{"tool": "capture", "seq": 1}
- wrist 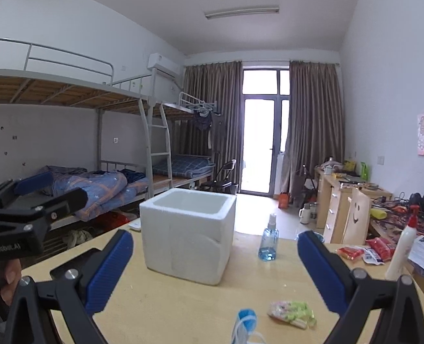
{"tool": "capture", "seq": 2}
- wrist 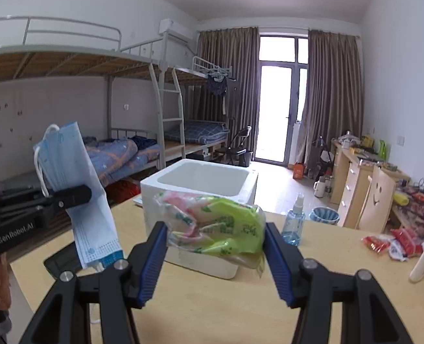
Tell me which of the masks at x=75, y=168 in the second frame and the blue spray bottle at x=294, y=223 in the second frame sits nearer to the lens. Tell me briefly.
I'd say the masks.
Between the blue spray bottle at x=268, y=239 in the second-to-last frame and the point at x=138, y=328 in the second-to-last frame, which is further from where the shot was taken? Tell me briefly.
The blue spray bottle at x=268, y=239 in the second-to-last frame is deeper.
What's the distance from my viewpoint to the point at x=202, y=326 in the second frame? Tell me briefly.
I'd say 0.22 m.
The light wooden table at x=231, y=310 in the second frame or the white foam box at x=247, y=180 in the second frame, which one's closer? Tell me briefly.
It looks like the light wooden table is nearer.
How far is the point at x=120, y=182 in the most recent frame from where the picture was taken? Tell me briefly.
I'd estimate 1.89 m.
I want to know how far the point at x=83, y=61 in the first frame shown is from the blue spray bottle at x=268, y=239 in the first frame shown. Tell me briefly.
approx 2.88 m
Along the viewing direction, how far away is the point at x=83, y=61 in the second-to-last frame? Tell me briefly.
1.93 m.
